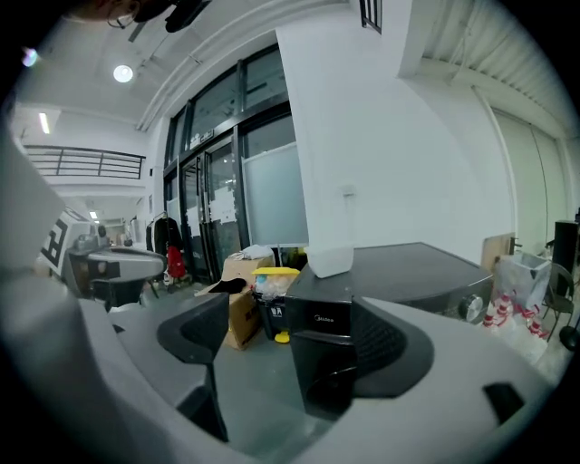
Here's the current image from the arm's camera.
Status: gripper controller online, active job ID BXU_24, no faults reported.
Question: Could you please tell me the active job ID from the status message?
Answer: The active job ID is BXU_24.

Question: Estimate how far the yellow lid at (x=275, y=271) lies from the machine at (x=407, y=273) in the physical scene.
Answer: 32.0 inches

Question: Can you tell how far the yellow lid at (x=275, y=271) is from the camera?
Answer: 38.3 inches

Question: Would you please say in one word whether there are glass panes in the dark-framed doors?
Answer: Yes.

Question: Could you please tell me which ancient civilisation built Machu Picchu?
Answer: Machu Picchu was built by the Inca civilisation.

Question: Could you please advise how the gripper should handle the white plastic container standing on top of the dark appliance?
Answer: Grip gently and keep it upright.

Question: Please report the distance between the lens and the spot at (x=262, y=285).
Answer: 37.9 inches

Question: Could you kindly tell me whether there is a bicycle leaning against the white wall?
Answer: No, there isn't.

